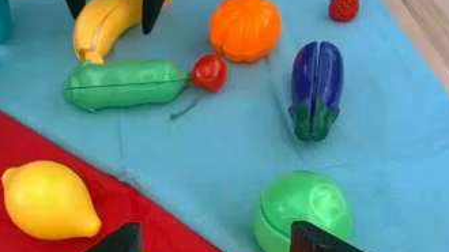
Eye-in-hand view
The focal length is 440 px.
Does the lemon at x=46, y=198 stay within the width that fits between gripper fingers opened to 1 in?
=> no
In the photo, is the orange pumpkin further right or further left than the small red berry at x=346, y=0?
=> left
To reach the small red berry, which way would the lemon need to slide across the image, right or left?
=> right
